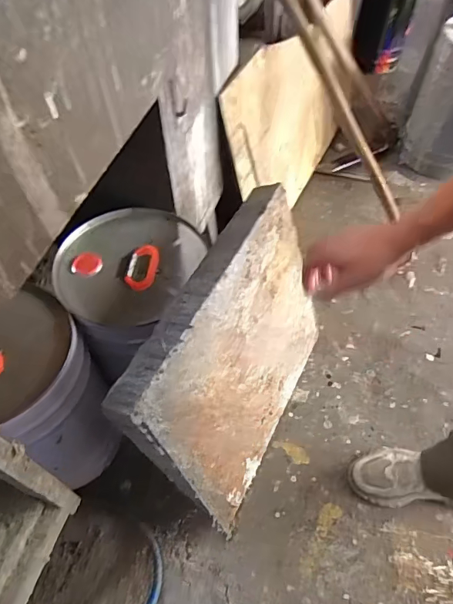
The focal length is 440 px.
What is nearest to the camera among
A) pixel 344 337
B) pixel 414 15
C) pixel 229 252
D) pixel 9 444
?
pixel 9 444

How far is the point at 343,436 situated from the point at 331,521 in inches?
7.03

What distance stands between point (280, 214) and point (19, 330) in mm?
467

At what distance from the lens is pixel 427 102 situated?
1250 millimetres

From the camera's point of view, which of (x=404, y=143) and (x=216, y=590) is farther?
(x=404, y=143)

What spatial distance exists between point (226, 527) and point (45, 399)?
38.5 centimetres

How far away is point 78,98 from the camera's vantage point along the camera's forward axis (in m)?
0.431

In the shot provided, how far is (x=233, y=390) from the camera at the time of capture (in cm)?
72.3

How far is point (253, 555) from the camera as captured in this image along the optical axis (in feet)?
2.466

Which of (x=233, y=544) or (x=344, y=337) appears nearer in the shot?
(x=233, y=544)

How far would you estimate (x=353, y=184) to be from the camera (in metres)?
1.358

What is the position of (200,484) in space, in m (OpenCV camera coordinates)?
(-0.041, 0.291, 0.658)

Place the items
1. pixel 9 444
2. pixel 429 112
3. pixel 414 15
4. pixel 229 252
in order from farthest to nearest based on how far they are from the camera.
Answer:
1. pixel 414 15
2. pixel 429 112
3. pixel 229 252
4. pixel 9 444

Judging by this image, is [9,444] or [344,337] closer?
[9,444]

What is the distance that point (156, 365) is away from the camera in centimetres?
56.7

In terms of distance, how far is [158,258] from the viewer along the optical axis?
769 millimetres

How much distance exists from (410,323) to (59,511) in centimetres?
86.6

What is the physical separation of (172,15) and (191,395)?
0.524 m

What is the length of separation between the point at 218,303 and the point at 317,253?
0.602 feet

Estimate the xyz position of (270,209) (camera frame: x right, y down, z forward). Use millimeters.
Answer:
(72, -148, 759)

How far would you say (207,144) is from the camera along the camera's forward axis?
0.910 m

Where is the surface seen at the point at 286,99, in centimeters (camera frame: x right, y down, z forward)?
(14.5, -47.6, 113.2)

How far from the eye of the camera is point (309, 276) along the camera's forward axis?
579mm
